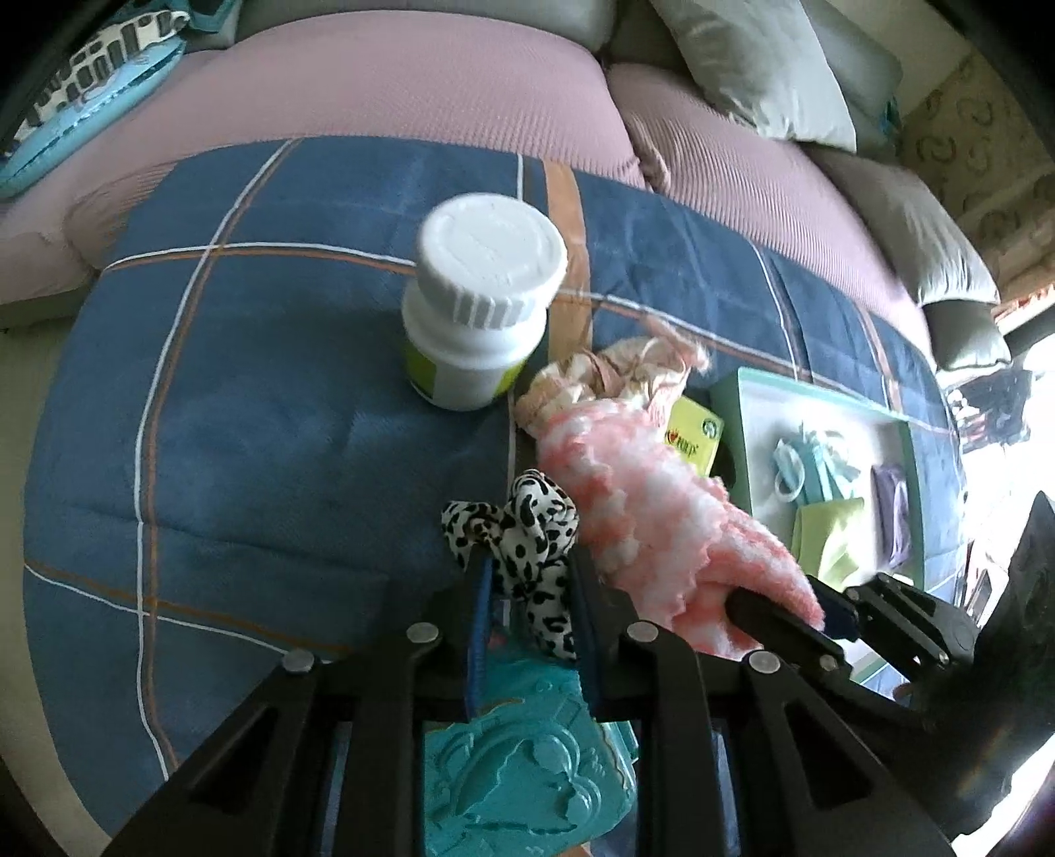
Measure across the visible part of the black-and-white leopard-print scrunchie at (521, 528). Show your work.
Actual size ≈ 3.2 cm
Edge pixels: (501, 592), (578, 519)
Apparent size = √((578 − 501)² + (592 − 519)²) = 106 px
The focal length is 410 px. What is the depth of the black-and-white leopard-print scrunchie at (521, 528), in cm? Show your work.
Distance from the camera = focal length × actual size ÷ apparent size = 410 × 3.2 ÷ 106 = 12.4 cm
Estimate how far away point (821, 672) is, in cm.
9.2
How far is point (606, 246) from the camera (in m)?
0.250
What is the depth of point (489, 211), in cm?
12.1
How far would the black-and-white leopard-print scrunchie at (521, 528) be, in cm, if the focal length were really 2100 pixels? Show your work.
Distance from the camera = focal length × actual size ÷ apparent size = 2100 × 3.2 ÷ 106 = 63.4 cm
